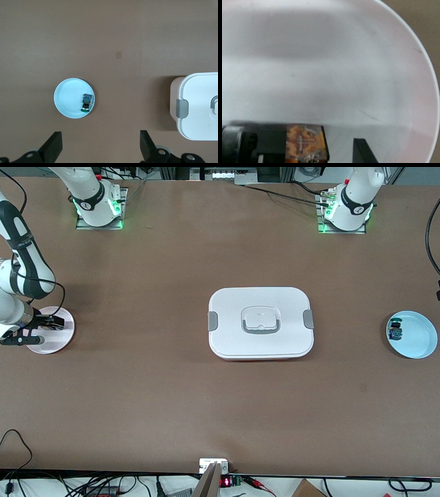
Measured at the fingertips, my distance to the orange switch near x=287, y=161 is 3.2 centimetres.
